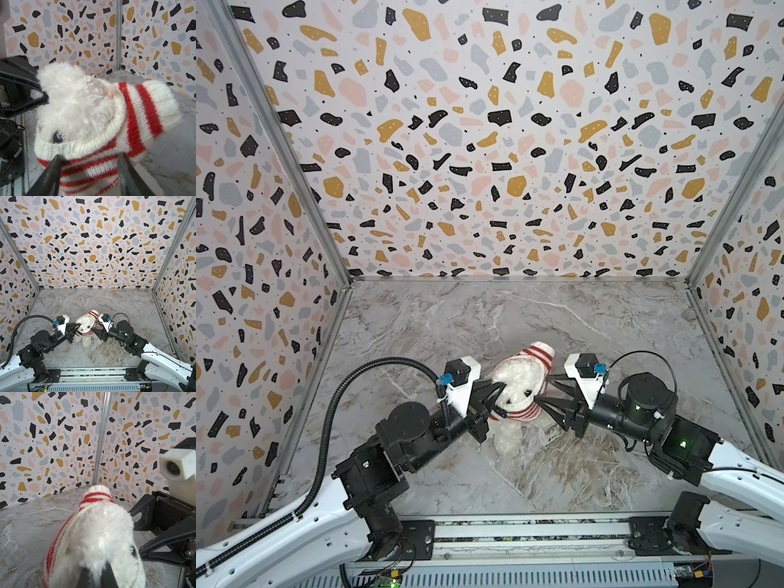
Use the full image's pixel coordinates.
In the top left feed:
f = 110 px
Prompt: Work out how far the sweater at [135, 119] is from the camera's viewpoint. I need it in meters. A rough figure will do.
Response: 0.08 meters

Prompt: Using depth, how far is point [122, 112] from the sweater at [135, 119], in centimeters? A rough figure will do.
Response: 1 centimeter

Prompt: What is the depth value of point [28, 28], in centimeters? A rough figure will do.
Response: 51 centimeters

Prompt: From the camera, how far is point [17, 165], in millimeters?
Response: 350 millimeters

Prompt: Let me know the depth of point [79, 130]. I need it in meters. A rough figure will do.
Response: 0.08 meters

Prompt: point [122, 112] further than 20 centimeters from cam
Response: no

